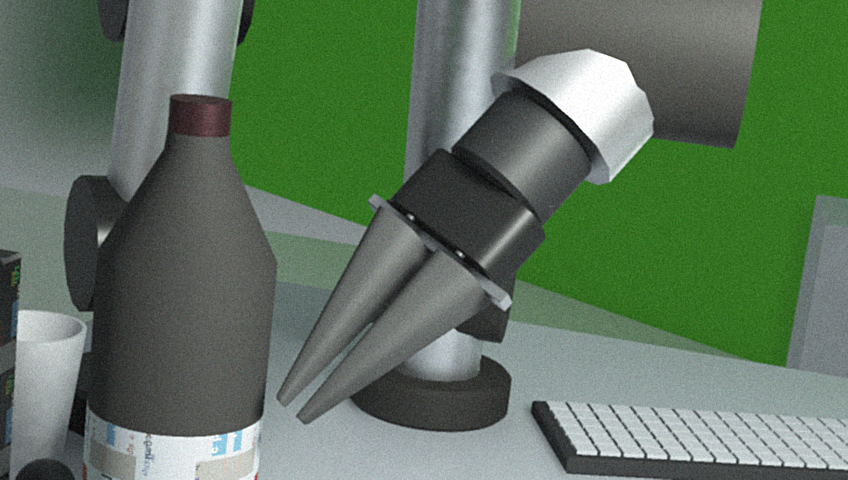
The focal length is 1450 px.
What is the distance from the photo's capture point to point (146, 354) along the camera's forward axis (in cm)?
68.0

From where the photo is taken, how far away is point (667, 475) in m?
1.13

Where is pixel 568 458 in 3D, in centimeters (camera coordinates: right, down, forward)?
(11.1, 16.9, 111.6)

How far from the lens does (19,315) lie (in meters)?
1.05

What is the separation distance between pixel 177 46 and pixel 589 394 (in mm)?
525

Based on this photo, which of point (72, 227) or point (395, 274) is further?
point (72, 227)

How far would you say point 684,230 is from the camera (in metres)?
4.76

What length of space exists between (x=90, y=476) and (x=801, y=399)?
0.84m

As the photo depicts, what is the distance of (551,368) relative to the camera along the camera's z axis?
1.38 meters

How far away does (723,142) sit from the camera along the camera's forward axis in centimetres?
73.0

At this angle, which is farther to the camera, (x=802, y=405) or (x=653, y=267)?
(x=653, y=267)

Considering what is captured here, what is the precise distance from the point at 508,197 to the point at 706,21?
126 mm

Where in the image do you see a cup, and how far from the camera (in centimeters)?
(44,383), 99.7 centimeters

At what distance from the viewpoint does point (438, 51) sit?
109.6 cm

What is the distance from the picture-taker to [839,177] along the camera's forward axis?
435.1 centimetres

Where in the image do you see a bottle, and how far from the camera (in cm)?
(182, 316), 67.5 cm

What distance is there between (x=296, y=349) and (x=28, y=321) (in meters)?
0.34

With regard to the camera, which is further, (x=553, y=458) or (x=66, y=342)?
(x=553, y=458)

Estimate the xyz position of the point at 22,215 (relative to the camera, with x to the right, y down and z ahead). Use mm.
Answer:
(-1491, -91, 5374)
